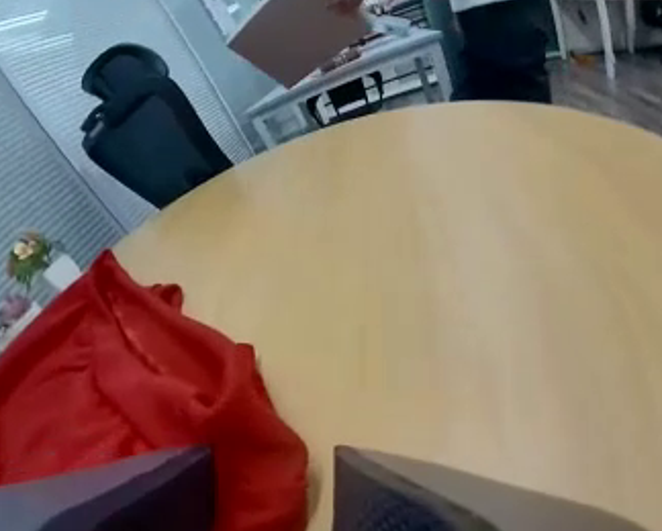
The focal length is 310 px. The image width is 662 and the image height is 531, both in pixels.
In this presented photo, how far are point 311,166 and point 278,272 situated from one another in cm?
22.0

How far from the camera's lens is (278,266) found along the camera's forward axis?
0.23 metres

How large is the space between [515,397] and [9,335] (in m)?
0.67

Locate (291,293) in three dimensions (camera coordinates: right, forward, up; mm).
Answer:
(-26, 202, -18)

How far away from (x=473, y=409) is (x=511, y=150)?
0.729ft

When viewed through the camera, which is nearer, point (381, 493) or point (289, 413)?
point (381, 493)

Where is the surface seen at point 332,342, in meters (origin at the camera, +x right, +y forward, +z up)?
(0.001, 0.157, -0.040)

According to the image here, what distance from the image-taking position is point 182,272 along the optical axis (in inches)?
11.89

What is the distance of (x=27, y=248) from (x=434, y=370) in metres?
0.66

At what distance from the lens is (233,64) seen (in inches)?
73.81

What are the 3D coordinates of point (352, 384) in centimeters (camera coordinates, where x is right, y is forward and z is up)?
(1.1, 13.3, -5.3)

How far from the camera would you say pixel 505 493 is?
0.06 m

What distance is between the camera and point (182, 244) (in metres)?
0.38

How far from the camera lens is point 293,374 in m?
0.15

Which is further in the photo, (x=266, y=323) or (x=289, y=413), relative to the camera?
(x=266, y=323)

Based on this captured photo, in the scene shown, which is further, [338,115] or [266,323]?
[338,115]

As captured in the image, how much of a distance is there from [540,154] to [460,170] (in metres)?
0.06

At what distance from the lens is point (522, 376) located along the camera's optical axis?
10.8 centimetres

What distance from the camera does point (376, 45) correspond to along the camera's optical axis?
1.42 meters

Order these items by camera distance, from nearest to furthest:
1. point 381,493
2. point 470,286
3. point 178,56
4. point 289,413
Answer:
point 381,493, point 289,413, point 470,286, point 178,56

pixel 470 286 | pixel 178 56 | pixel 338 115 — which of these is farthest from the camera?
pixel 338 115

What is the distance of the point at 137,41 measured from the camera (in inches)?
43.54

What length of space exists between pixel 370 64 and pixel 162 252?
1.32 m
